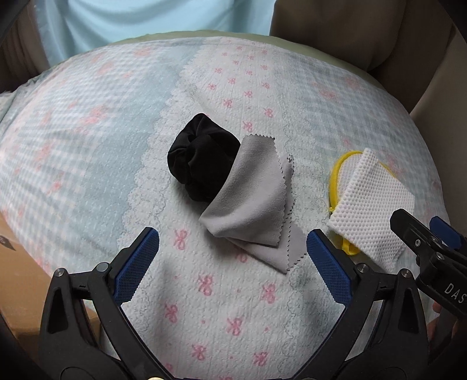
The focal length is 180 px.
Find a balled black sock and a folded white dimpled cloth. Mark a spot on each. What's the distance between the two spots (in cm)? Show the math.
Balled black sock: pixel (197, 158), depth ~ 12.0 cm
Folded white dimpled cloth: pixel (374, 205), depth ~ 13.1 cm
Gap across the image ~ 16.2 cm
Depth gap = 13.1 - 12.0 = 1.1 cm
Distance = sqrt(gap across the image**2 + depth gap**2) = sqrt(16.2**2 + 1.1**2) = 16.2 cm
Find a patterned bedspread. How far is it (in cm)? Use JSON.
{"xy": [88, 131], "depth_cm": 17.2}
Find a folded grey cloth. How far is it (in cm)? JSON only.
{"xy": [257, 205], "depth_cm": 12.2}
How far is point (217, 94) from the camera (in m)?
0.208
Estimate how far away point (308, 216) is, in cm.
14.7
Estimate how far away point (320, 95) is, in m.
0.235
